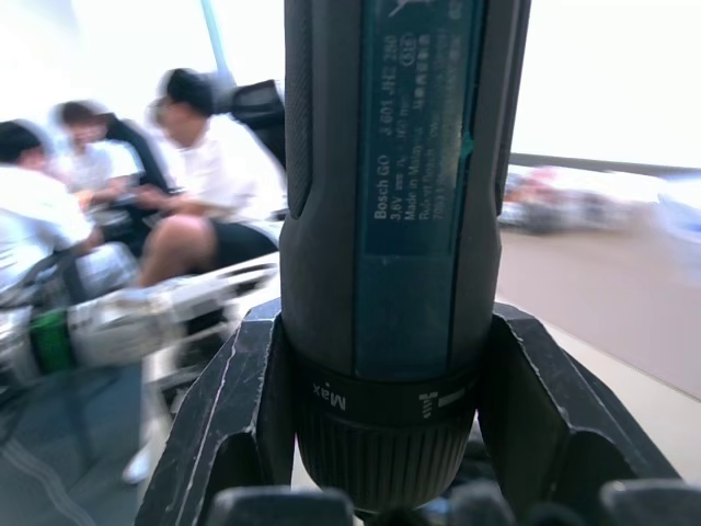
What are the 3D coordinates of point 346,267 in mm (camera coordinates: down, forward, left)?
(1, 63, 1)

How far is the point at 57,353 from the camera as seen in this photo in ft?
1.157

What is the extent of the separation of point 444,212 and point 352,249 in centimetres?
1.4

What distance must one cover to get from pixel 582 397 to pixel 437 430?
0.025m

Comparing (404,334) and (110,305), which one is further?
(110,305)

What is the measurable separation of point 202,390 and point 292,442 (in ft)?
0.082

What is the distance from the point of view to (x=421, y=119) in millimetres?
57

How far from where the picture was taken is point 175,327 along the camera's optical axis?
0.394m

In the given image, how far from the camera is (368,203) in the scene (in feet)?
0.198

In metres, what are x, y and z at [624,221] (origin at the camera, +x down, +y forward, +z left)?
(-0.056, 0.594, -0.372)

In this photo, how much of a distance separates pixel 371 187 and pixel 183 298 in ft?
1.249

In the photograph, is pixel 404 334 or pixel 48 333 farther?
pixel 48 333

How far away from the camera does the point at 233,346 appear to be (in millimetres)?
70

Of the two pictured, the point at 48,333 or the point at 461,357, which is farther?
the point at 48,333

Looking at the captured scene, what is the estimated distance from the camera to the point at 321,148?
0.060 m

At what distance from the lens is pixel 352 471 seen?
0.078 meters

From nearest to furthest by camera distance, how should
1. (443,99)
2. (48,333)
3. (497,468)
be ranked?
(443,99)
(497,468)
(48,333)

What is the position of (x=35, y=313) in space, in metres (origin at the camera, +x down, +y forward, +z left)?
(0.047, 0.386, 0.290)

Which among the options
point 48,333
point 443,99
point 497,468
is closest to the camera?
point 443,99

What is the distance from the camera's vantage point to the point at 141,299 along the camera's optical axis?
15.03 inches

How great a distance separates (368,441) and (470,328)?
2.6 centimetres

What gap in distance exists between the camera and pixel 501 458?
0.247ft

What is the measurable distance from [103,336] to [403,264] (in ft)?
1.247
